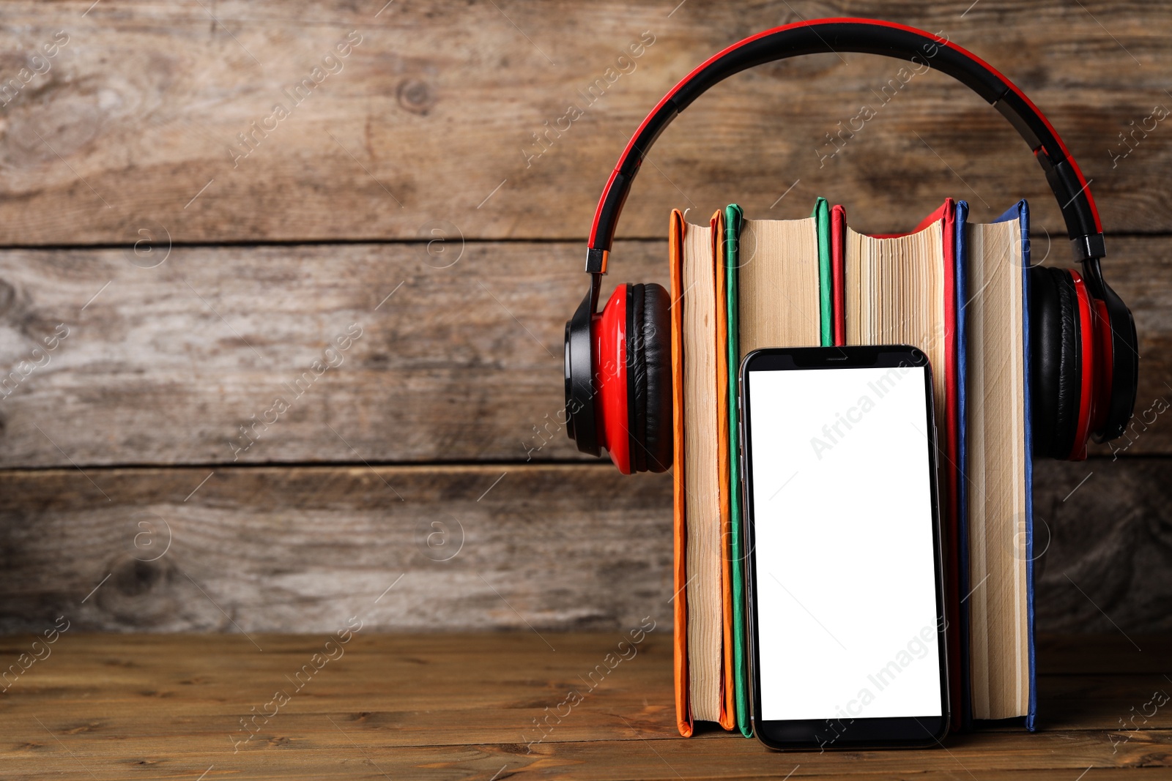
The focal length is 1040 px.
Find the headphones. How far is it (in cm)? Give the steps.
Pixel: (1058, 295)
Edge pixels: (579, 304), (1104, 253)
Size in the image = sqrt((1104 - 579)^2 + (304 - 253)^2) = 527 px
True size: about 19.9 cm
Depth = focal length * true size / size in the image = 1040 * 19.9 / 527 = 39.3 cm
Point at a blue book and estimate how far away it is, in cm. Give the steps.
Pixel: (993, 472)
Edge pixels: (993, 224), (998, 716)
Size in the image = sqrt((998 - 993)^2 + (716 - 224)^2) = 492 px
True size: about 18.3 cm
Depth = focal length * true size / size in the image = 1040 * 18.3 / 492 = 38.7 cm
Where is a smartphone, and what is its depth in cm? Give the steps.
Pixel: (844, 550)
Edge pixels: (833, 349), (855, 746)
Size in the image = sqrt((855 - 833)^2 + (746 - 349)^2) = 398 px
True size: about 14.3 cm
Depth = focal length * true size / size in the image = 1040 * 14.3 / 398 = 37.4 cm
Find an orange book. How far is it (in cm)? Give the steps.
Pixel: (701, 473)
Edge pixels: (691, 731), (696, 225)
Size in the image = sqrt((696 - 691)^2 + (731 - 225)^2) = 506 px
True size: about 19.0 cm
Depth = focal length * true size / size in the image = 1040 * 19.0 / 506 = 39.1 cm
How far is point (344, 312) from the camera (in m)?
0.55
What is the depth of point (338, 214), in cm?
54.7
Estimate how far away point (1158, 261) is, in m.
0.54
